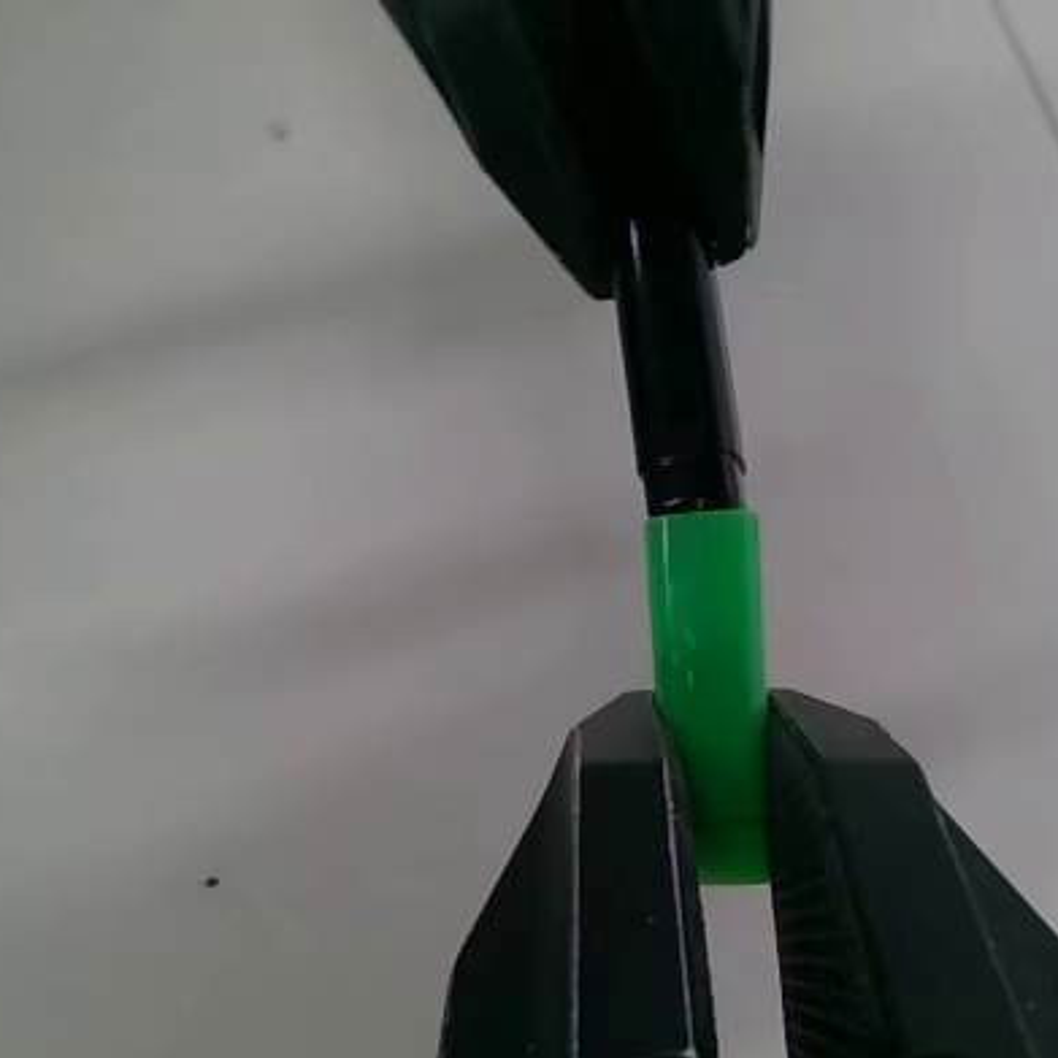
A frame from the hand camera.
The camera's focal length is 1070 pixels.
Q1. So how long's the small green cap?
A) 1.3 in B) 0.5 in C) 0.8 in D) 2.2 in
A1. A)

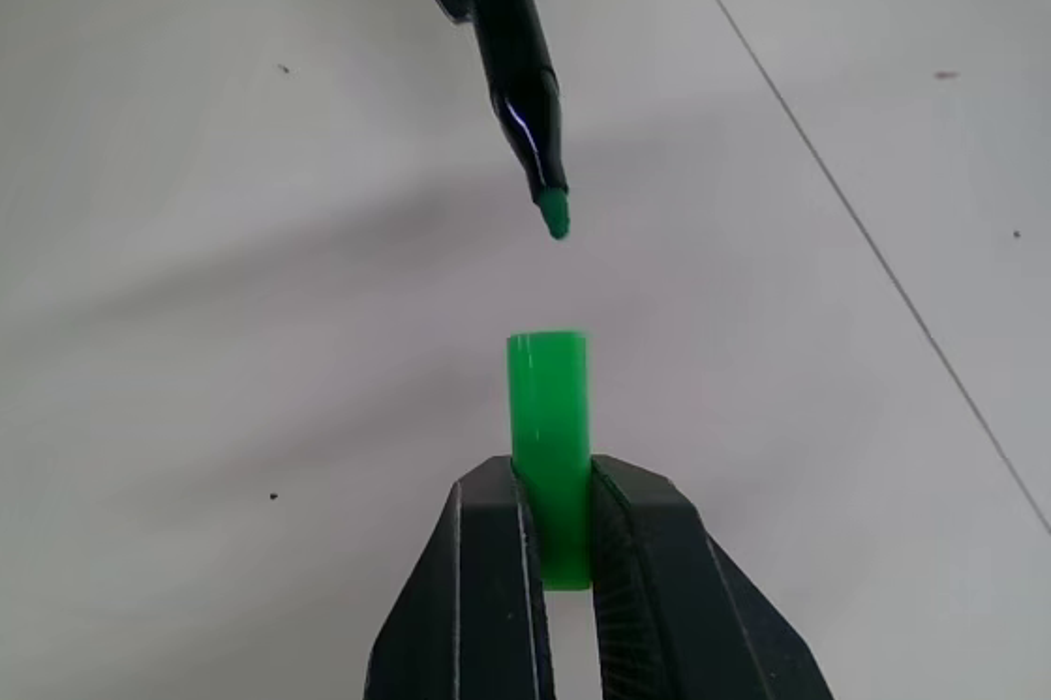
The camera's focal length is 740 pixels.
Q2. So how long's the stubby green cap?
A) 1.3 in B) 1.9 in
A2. A)

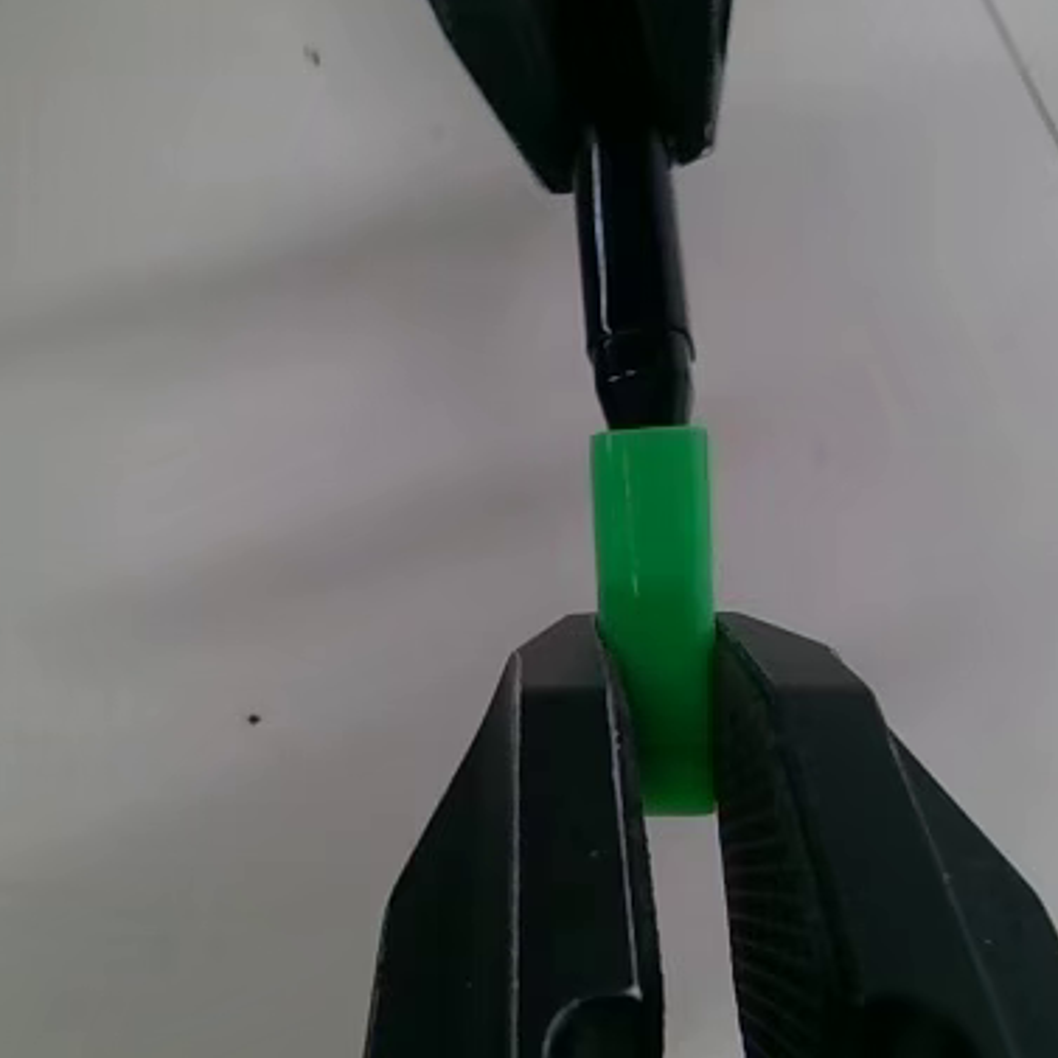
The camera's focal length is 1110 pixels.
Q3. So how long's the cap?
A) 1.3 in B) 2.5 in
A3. A)

